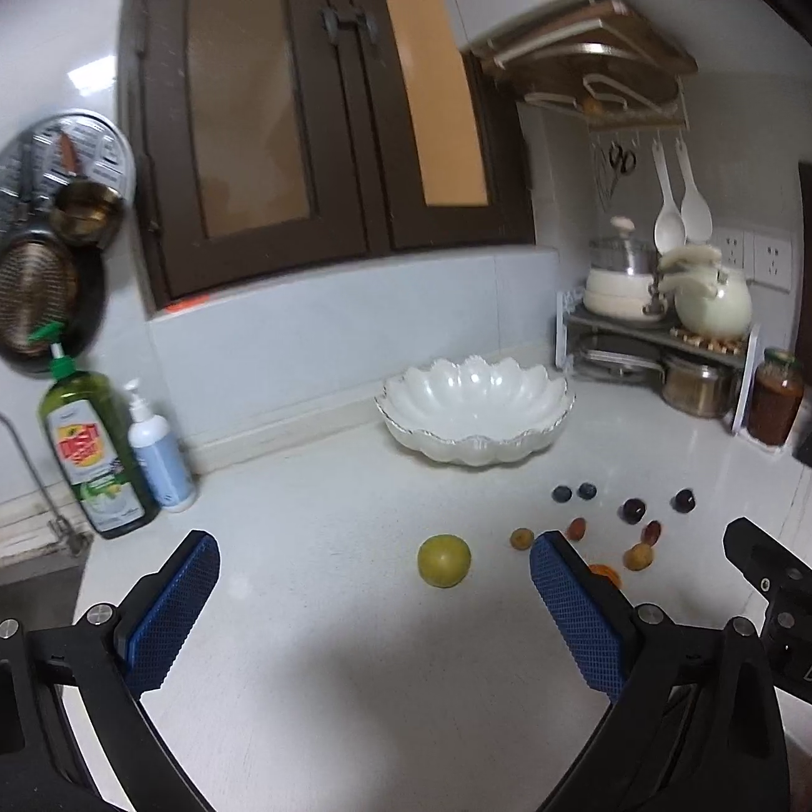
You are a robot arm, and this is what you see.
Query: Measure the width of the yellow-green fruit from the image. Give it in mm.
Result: 48
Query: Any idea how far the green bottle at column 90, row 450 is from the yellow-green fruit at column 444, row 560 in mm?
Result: 424
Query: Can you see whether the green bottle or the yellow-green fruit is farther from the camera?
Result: green bottle
